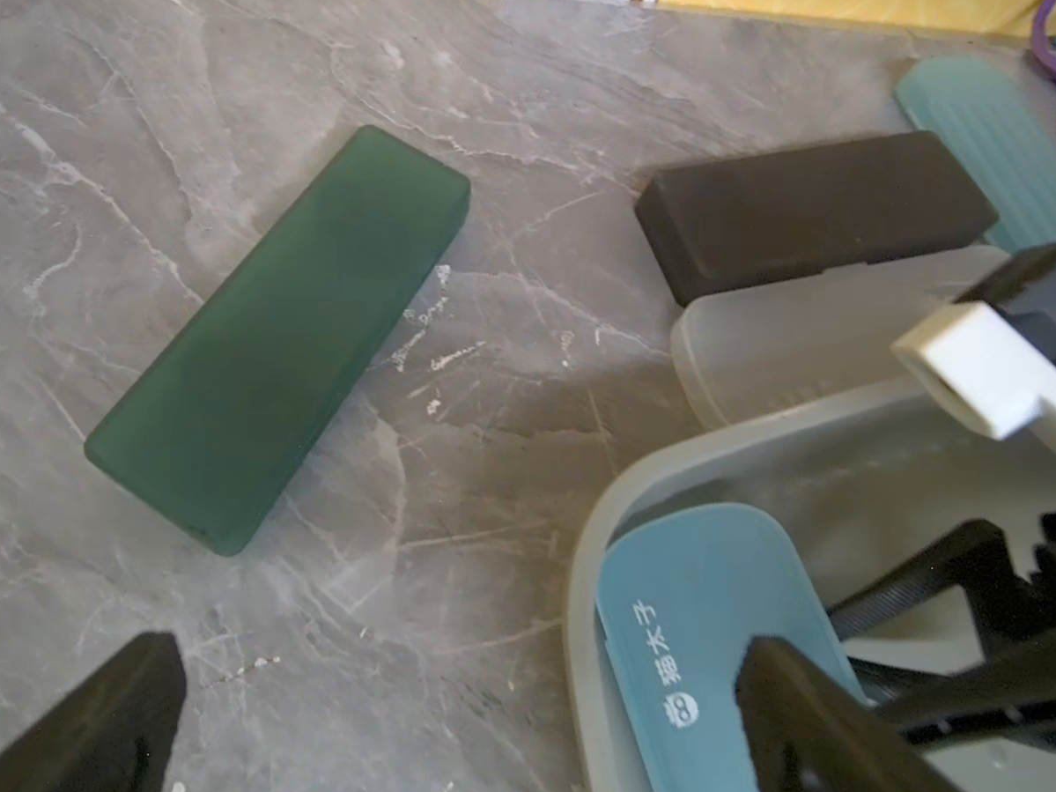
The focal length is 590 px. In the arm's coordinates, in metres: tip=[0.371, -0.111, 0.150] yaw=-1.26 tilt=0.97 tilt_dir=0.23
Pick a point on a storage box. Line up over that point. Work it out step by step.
Storage box: pixel (591, 554)
Where the gripper would land: (404, 673)
Offset right in the picture ≈ 0.055 m
Offset up in the picture ≈ 0.032 m
Picture right, in the arm's axes = (cos(yaw), sin(yaw)) = (cos(-1.26), sin(-1.26)) = (0.306, -0.952)
Picture up, in the arm's axes = (-sin(yaw), cos(yaw)) = (0.952, 0.306)
Move = offset right × picture right + offset up × picture up = 0.055 × (0.306, -0.952) + 0.032 × (0.952, 0.306) = (0.047, -0.043) m
Target = tip + move = (0.371, -0.111) + (0.047, -0.043) = (0.418, -0.154) m
Distance to move = √(0.047² + (-0.043)²) = 0.064 m
Lined up before moving (within 0.02 m)? 0.064 ≥ 0.02, so no
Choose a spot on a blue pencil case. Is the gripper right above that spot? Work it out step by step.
Blue pencil case: pixel (689, 647)
Where the gripper would land: (404, 673)
Offset right in the picture ≈ 0.101 m
Offset up in the picture ≈ 0.007 m
Picture right, in the arm's axes = (cos(yaw), sin(yaw)) = (cos(-1.26), sin(-1.26)) = (0.306, -0.952)
Picture up, in the arm's axes = (-sin(yaw), cos(yaw)) = (0.952, 0.306)
Move = offset right × picture right + offset up × picture up = 0.101 × (0.306, -0.952) + 0.007 × (0.952, 0.306) = (0.038, -0.094) m
Target = tip + move = (0.371, -0.111) + (0.038, -0.094) = (0.409, -0.205) m
Distance to move = √(0.038² + (-0.094)²) = 0.101 m
Lined up (within 0.02 m)? 0.101 ≥ 0.02, so no
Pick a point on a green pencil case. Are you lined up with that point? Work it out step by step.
Green pencil case: pixel (280, 338)
Where the gripper would land: (404, 673)
Offset right in the picture ≈ -0.058 m
Offset up in the picture ≈ 0.118 m
Picture right, in the arm's axes = (cos(yaw), sin(yaw)) = (cos(-1.26), sin(-1.26)) = (0.306, -0.952)
Picture up, in the arm's axes = (-sin(yaw), cos(yaw)) = (0.952, 0.306)
Move = offset right × picture right + offset up × picture up = -0.058 × (0.306, -0.952) + 0.118 × (0.952, 0.306) = (0.095, 0.091) m
Target = tip + move = (0.371, -0.111) + (0.095, 0.091) = (0.466, -0.020) m
Distance to move = √(0.095² + 0.091²) = 0.132 m
Lined up (within 0.02 m)? 0.132 ≥ 0.02, so no
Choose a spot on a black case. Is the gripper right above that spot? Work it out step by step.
Black case: pixel (817, 211)
Where the gripper would land: (404, 673)
Offset right in the picture ≈ 0.213 m
Offset up in the picture ≈ 0.202 m
Picture right, in the arm's axes = (cos(yaw), sin(yaw)) = (cos(-1.26), sin(-1.26)) = (0.306, -0.952)
Picture up, in the arm's axes = (-sin(yaw), cos(yaw)) = (0.952, 0.306)
Move = offset right × picture right + offset up × picture up = 0.213 × (0.306, -0.952) + 0.202 × (0.952, 0.306) = (0.257, -0.141) m
Target = tip + move = (0.371, -0.111) + (0.257, -0.141) = (0.628, -0.252) m
Distance to move = √(0.257² + (-0.141)²) = 0.293 m
Lined up (within 0.02 m)? 0.293 ≥ 0.02, so no
